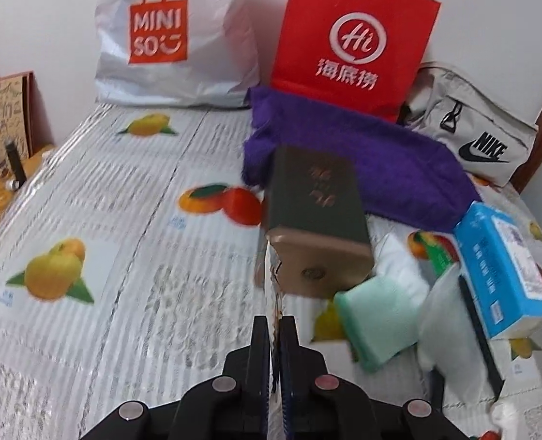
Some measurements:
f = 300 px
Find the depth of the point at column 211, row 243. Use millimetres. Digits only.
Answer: 252
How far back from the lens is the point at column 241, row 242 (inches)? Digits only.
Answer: 10.2
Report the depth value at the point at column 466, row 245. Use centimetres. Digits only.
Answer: 30.8
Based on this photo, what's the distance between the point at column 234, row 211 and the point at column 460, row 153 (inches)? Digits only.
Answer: 18.0
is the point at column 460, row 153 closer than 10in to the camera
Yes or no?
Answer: No.
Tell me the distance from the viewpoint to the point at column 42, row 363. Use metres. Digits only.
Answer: 0.143
